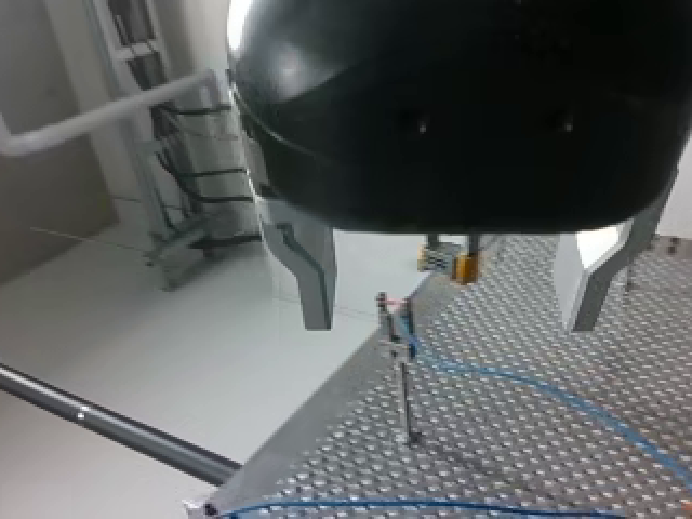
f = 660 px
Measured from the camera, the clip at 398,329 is 0.59 metres away.
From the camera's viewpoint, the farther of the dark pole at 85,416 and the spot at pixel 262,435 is the spot at pixel 262,435.
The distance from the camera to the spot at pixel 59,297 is 2.49 metres.
